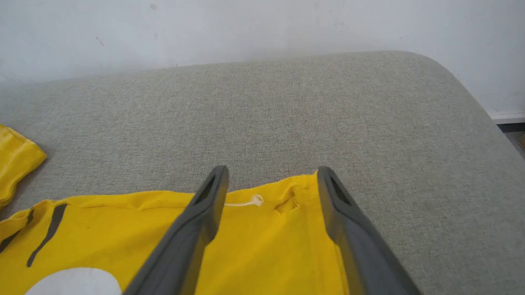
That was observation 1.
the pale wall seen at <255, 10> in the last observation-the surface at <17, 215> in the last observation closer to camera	the surface at <17, 215> in the last observation
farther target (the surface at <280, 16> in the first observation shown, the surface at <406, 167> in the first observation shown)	the surface at <280, 16> in the first observation shown
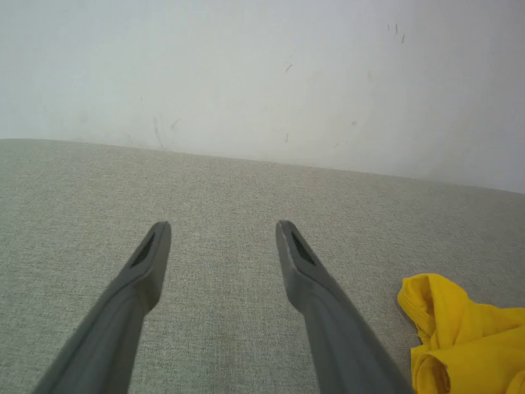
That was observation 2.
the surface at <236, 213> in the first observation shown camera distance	18 centimeters
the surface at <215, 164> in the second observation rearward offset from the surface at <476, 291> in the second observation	13 centimeters
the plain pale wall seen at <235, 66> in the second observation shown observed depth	47 centimeters
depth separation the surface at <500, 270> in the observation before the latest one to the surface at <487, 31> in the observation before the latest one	24 centimeters
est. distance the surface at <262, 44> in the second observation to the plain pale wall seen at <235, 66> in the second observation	6 centimeters
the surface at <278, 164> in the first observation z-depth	21 centimeters
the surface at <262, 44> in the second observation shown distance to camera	45 centimeters
